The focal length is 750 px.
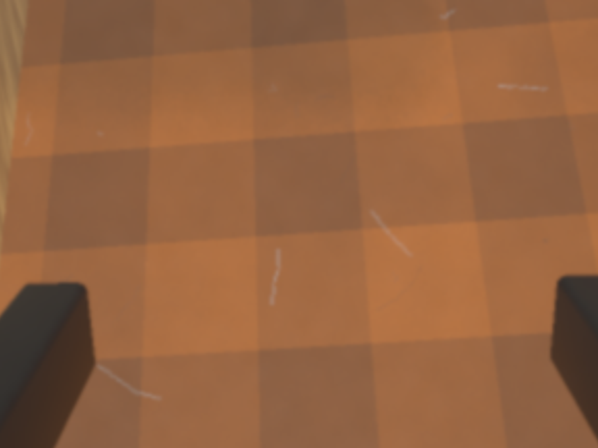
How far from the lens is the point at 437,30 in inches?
8.35

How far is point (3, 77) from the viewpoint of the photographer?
222mm

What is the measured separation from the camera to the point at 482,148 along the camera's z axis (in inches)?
7.88

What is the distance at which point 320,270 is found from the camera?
0.639ft

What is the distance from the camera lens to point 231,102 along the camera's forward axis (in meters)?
0.211

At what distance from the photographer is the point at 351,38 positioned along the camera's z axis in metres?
0.214

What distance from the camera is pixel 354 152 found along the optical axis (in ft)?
0.667
